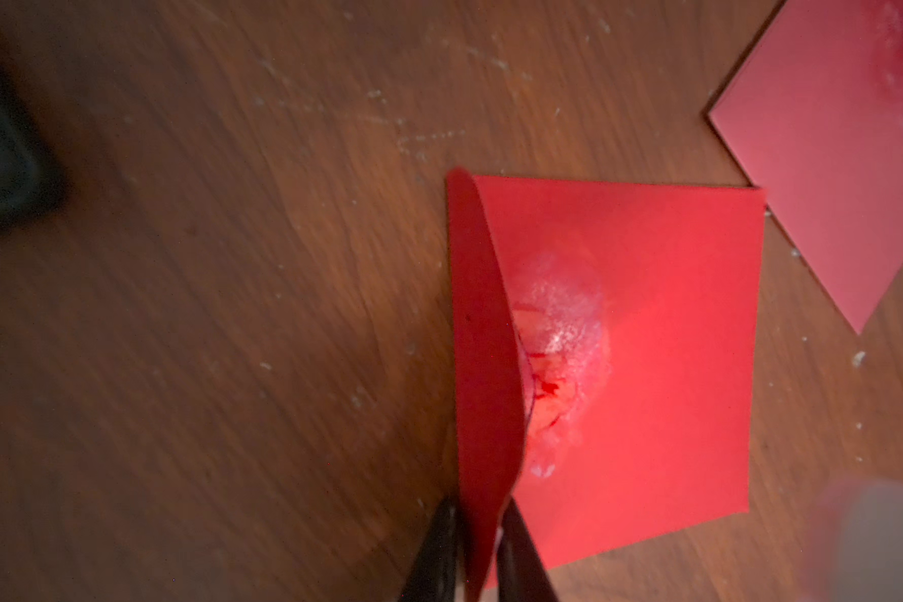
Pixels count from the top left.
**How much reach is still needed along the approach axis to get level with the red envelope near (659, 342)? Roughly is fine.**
Roughly 3 cm.

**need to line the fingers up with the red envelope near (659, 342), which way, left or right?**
Right.

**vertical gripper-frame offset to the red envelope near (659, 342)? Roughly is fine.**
Up 3 cm.

